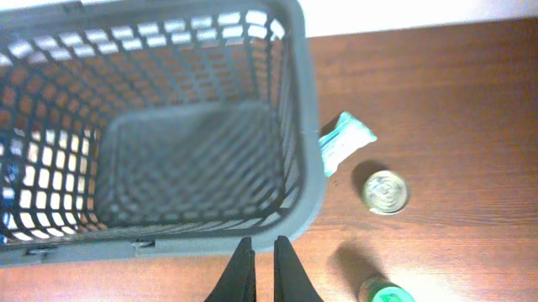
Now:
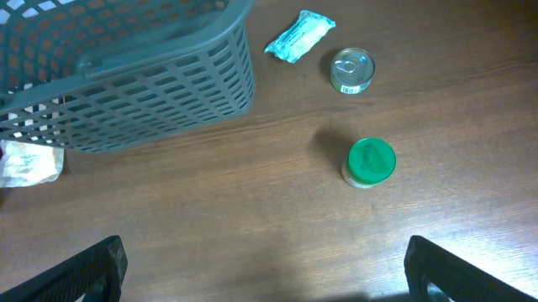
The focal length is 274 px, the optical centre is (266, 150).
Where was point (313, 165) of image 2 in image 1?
[330, 282]
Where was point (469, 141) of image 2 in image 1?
[492, 290]
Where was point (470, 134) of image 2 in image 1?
[494, 283]
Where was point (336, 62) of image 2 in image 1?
[371, 182]
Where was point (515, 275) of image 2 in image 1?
out of view
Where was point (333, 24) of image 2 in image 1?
[374, 138]
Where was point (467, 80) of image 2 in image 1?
[498, 223]
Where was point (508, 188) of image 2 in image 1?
out of view
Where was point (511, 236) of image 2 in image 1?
out of view
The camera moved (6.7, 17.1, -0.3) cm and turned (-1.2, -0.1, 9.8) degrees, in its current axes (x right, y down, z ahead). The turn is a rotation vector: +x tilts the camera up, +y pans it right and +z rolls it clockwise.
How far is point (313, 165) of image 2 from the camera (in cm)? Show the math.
Match in image 1: (330, 282)
Lens distortion: small
Corrected for the turn = (330, 282) rotated by (1.2, 0.1, -9.8) degrees = (351, 262)
Disparity in y = 262 − 165 = 97 px
Pixels from centre = 262 − 150 = 112 px
Depth = (focal length × move down − pixels from centre × move ahead) / disparity = (274 × 17.1 − 112 × (-0.3)) / 97 = (4685.4 − (-33.6)) / 97 = 4719 / 97 = 48.6 cm
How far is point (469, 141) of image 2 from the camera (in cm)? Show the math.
Match in image 1: (492, 290)
Lens distortion: small
Corrected for the turn = (492, 290) rotated by (1.2, 0.1, -9.8) degrees = (511, 243)
Disparity in y = 243 − 141 = 102 px
Pixels from centre = 243 − 150 = 93 px
Depth = (focal length × move down − pixels from centre × move ahead) / disparity = (274 × 17.1 − 93 × (-0.3)) / 102 = (4685.4 − (-27.9)) / 102 = 4713.3 / 102 = 46.2 cm
